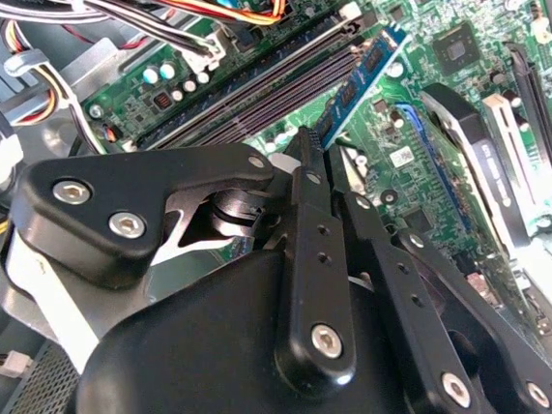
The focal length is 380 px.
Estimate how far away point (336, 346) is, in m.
0.066
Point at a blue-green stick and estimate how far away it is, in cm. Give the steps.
Position in the image: (363, 86)
Opposite edges: (319, 137), (400, 27)
Size in the image = √((400 − 319)² + (137 − 27)²) = 137 px
True size ≈ 5.4 cm
Distance from the camera = focal length × true size ÷ size in the image = 380 × 5.4 ÷ 137 = 15.0 cm
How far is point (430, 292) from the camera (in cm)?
10.9
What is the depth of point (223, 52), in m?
0.185
